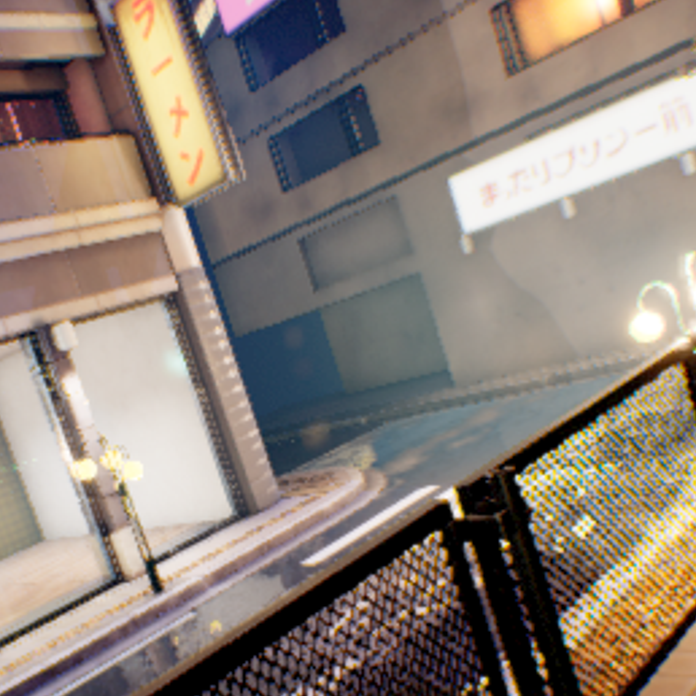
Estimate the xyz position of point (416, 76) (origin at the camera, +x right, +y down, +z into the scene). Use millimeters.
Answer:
(1486, -6574, 23199)

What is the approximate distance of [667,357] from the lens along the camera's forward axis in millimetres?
4464

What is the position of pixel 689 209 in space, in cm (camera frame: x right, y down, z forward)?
(699, -274, 2014)

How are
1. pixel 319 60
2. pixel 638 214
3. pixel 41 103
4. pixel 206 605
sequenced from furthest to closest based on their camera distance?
pixel 319 60, pixel 638 214, pixel 41 103, pixel 206 605

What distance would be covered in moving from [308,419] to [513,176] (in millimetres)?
10223

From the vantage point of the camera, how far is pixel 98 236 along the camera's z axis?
45.8 feet

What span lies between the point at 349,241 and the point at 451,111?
4744 millimetres

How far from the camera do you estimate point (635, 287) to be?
69.3 ft

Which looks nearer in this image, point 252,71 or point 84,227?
point 84,227

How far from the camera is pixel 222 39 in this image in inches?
1047

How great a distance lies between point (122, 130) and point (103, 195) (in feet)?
5.05

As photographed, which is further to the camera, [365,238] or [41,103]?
[365,238]

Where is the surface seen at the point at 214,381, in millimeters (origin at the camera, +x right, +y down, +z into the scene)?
(-2440, 648, 15210)

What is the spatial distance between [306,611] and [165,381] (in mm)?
13951

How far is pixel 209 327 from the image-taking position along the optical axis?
15.4 metres

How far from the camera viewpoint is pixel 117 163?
1449 cm

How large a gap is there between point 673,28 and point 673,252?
14.6 feet

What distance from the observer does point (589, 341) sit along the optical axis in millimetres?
21993

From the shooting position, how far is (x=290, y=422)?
29.2 meters

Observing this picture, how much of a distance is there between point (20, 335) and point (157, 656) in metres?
5.68

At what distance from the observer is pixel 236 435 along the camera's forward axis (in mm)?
15303

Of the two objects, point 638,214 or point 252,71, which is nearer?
point 638,214

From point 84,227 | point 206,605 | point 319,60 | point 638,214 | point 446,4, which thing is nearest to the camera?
point 206,605
